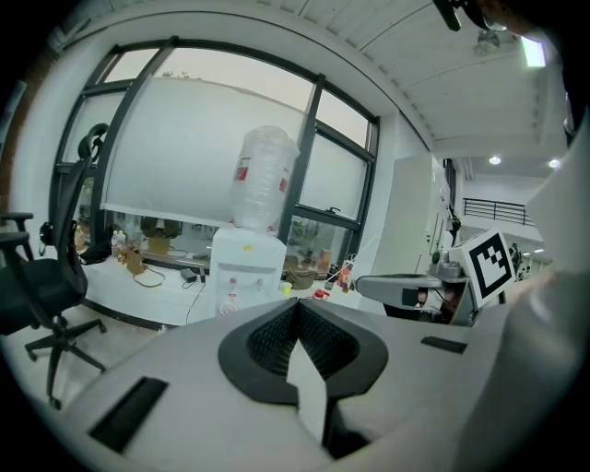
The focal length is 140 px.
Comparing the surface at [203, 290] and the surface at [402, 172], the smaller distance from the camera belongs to the surface at [203, 290].
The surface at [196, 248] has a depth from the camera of 108.3 cm.
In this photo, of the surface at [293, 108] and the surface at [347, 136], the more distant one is the surface at [347, 136].
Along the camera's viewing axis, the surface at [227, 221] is 106.1 cm out.
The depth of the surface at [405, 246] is 106.8 cm.
